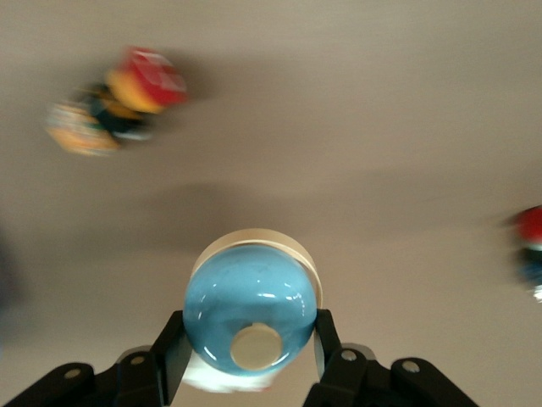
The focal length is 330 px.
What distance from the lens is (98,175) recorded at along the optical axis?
249 mm

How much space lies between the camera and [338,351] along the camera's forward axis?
0.116m

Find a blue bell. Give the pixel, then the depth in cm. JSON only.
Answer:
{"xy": [252, 309], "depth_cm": 12.4}

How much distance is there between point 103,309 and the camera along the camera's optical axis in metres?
0.304

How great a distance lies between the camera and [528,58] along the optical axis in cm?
22.3

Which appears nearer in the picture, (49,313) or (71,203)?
(71,203)

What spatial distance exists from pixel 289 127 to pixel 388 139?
0.075m

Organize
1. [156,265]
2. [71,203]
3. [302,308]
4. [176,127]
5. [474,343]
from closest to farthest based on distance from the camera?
[302,308], [176,127], [71,203], [156,265], [474,343]

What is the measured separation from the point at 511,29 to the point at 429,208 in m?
0.134

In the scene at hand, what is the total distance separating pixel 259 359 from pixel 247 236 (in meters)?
0.052

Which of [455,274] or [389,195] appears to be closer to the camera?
[389,195]

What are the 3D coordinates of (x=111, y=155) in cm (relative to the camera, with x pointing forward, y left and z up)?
(24.3, 12.0, 3.7)

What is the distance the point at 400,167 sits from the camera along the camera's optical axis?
0.253m

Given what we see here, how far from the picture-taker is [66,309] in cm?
30.4

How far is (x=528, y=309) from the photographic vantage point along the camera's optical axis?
1.045ft

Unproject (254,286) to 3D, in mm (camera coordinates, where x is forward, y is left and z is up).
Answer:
(126, 7, -31)

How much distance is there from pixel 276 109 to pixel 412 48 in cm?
9.9

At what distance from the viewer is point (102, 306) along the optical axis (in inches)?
11.94
